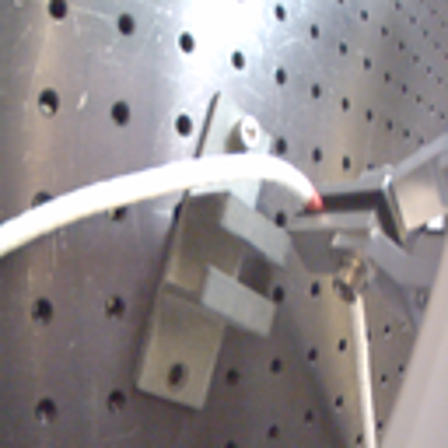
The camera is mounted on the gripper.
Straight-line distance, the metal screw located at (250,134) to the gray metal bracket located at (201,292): 6 cm.
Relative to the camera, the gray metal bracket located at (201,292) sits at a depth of 10 cm.
